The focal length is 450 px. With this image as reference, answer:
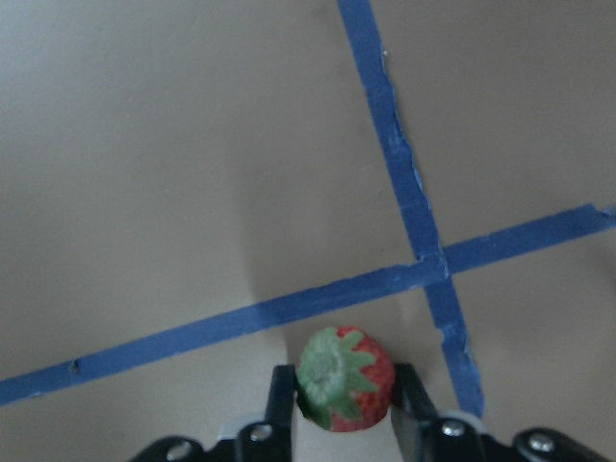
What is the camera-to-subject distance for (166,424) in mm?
168

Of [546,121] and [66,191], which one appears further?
[66,191]

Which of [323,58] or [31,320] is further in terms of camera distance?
[31,320]

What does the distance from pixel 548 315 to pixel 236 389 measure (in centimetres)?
11.1

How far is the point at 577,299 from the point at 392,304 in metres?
0.060

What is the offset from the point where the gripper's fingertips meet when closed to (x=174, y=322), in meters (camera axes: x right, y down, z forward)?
(-0.061, -0.025, 0.002)

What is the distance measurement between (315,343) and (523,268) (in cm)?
7.3

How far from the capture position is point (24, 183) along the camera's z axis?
16.3 cm

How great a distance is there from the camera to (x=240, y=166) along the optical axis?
0.154m

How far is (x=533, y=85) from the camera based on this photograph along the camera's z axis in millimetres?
141

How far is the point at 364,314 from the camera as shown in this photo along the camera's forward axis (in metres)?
0.155

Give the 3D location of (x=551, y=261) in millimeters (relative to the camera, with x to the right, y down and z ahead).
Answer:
(79, 9, 146)

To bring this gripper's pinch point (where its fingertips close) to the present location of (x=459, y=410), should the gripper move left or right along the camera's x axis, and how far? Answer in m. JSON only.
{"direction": "right", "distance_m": 0.040}

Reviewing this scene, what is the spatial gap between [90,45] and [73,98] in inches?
0.76

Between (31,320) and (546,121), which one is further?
(31,320)

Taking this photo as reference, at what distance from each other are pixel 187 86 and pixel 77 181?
5.3 cm

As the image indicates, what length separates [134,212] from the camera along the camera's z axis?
6.28 inches

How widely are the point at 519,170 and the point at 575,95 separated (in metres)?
0.028

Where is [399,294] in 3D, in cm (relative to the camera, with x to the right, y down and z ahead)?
(3.1, 2.1, 15.2)

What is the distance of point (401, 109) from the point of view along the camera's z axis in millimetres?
146

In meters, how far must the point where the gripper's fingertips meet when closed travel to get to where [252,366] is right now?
0.034

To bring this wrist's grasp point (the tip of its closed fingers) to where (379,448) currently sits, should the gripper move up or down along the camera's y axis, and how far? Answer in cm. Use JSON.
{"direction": "down", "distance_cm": 1.9}

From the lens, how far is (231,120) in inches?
5.99

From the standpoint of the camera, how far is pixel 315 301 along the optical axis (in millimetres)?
156

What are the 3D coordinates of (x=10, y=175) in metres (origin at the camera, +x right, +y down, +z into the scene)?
(-0.110, -0.021, 0.163)
